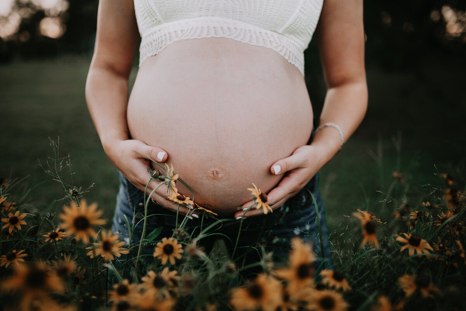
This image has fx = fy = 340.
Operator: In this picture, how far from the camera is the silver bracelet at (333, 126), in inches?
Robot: Looks like 27.1 inches.
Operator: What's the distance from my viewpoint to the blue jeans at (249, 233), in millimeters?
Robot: 649 millimeters from the camera.
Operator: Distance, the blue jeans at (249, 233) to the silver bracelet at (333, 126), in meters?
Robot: It comes to 0.274 meters.
